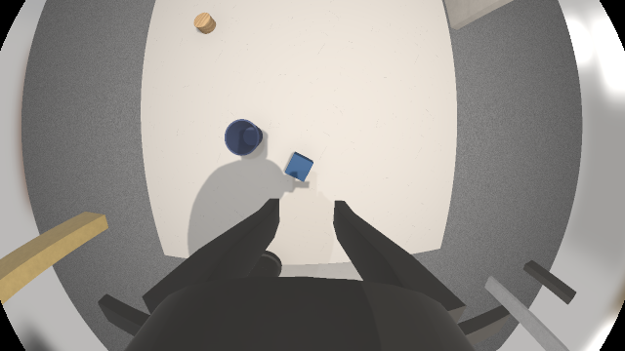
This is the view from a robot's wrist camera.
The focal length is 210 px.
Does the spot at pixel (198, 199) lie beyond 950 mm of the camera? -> No.
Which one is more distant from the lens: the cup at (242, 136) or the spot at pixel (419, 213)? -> spot at pixel (419, 213)
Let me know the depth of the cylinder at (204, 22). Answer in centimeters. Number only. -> 33.1
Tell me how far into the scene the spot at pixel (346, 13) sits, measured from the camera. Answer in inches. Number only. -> 14.9
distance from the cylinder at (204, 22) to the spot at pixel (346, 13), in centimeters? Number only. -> 32.2
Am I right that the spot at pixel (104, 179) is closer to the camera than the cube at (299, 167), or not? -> No.
